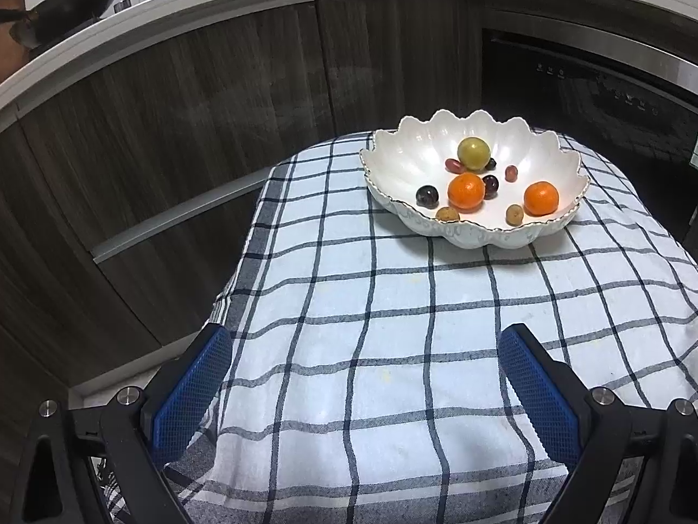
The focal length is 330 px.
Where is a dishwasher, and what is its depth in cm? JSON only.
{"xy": [548, 67], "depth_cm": 56.2}
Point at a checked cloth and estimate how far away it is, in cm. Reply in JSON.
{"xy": [364, 429], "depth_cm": 21.6}
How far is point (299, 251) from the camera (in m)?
0.371
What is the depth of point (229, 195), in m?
0.627
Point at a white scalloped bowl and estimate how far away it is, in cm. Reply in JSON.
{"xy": [406, 157], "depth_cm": 46.9}
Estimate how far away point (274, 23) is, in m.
0.493
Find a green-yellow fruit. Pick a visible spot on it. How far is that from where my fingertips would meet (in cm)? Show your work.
Where the fingertips would meet: at (364, 319), depth ≈ 13.1 cm
Green-yellow fruit: at (473, 150), depth ≈ 43.7 cm
Ahead = object depth - fingertip depth = 43.7 - 13.1 = 30.6 cm
Right of the fingertips ≈ 15.0 cm
Down from the fingertips ≈ -14.9 cm
Straight-line distance = sqrt(ahead^2 + right^2 + down^2) = sqrt(30.6^2 + 15.0^2 + (-14.9)^2) = 37.2 cm
